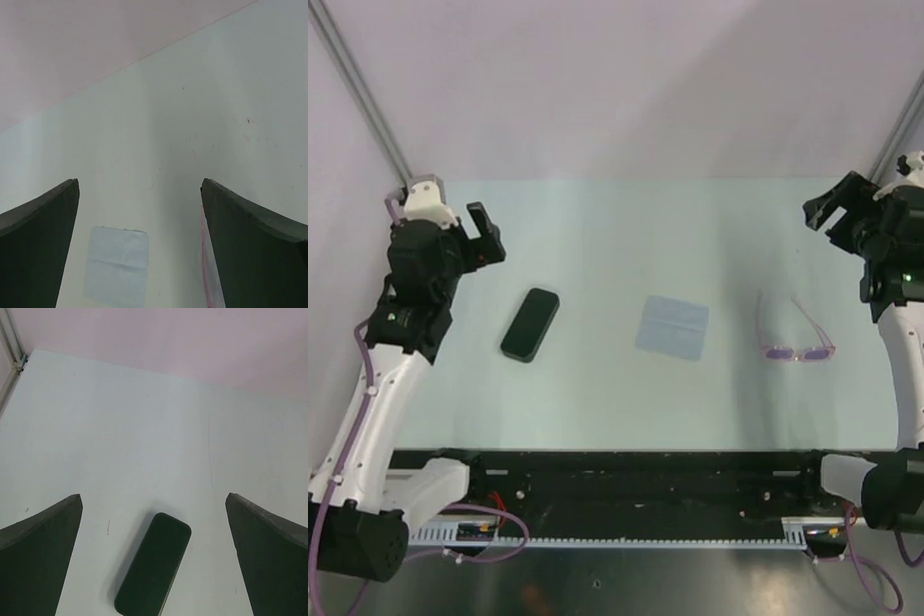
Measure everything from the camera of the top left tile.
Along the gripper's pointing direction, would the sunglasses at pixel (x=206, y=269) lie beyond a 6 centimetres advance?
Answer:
no
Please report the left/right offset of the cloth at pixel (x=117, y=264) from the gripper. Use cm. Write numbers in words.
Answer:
left by four centimetres
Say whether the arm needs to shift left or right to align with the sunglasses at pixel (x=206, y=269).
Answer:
right
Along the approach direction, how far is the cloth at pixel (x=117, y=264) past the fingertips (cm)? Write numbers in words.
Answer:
six centimetres
